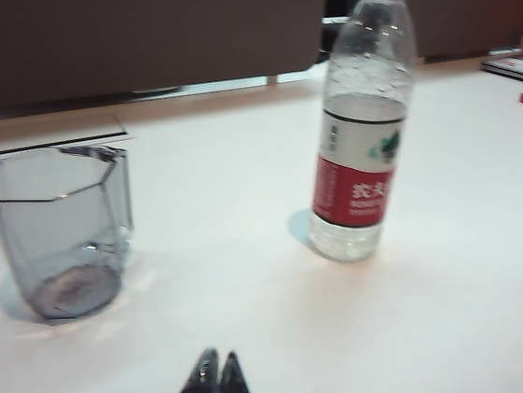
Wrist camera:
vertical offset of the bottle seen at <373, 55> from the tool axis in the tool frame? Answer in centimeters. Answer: 2.6 up
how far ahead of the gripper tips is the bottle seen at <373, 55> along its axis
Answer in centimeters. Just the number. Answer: 22.9
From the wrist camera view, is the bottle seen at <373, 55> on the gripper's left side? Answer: No
